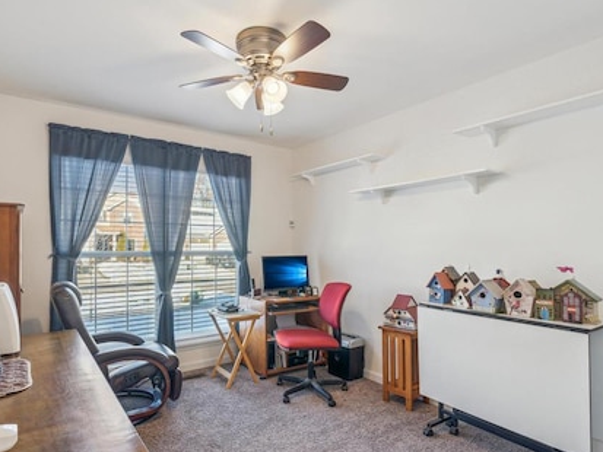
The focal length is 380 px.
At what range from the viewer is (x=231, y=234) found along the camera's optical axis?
4.18m

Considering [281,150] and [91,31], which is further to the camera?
[281,150]

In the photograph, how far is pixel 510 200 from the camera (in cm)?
284

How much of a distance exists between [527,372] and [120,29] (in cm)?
310

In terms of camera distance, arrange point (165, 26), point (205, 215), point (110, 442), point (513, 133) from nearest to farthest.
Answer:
point (110, 442) < point (165, 26) < point (513, 133) < point (205, 215)

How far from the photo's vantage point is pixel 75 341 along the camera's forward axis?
2229mm

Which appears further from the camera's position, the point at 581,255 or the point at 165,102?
the point at 165,102

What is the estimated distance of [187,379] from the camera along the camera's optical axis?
11.9 ft

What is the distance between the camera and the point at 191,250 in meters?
4.00

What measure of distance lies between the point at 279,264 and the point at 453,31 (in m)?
2.70

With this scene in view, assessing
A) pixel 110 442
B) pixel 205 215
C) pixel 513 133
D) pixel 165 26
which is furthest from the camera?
pixel 205 215

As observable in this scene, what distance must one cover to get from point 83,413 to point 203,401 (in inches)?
80.4

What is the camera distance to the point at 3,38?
2.18 metres

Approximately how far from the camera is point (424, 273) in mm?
3363

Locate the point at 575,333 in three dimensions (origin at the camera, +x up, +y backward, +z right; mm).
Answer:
(-586, -2165, 1476)

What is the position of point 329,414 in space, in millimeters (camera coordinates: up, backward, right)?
(-1473, -2958, 204)

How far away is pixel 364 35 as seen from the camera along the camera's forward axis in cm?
231

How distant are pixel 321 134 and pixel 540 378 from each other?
3006 mm

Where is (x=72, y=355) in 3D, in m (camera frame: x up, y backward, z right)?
(-0.69, -1.95, -1.23)

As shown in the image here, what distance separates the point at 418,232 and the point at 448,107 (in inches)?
41.7

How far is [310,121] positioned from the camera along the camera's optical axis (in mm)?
3836

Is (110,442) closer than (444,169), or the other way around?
(110,442)

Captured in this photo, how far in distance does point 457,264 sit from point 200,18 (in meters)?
2.52
